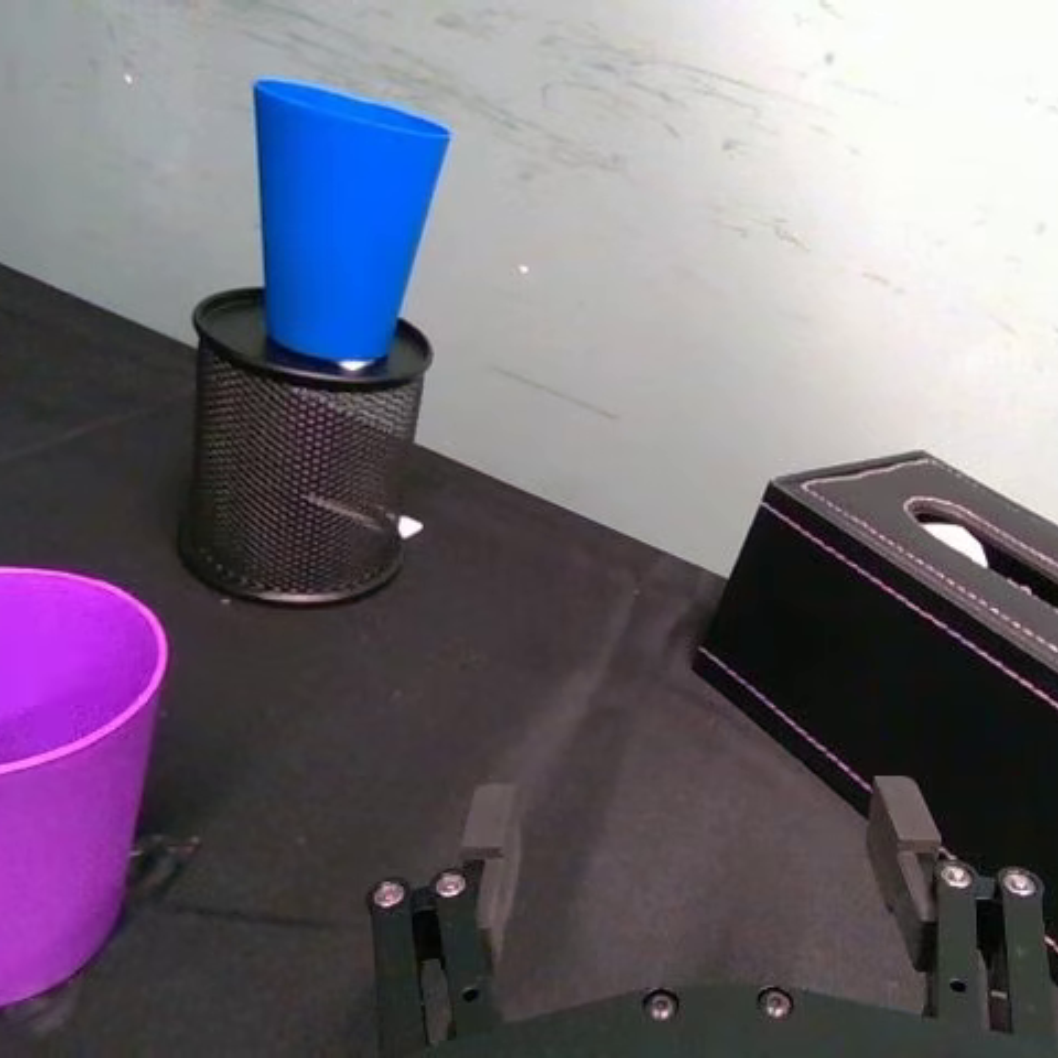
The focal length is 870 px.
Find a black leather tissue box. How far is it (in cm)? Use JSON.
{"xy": [1008, 640], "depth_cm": 27.8}
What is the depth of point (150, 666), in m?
0.19
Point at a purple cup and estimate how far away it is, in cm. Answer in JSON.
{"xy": [27, 772], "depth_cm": 14.7}
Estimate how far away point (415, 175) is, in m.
0.28
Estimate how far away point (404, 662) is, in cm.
32.8
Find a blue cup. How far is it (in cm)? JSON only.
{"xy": [342, 221], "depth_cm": 27.9}
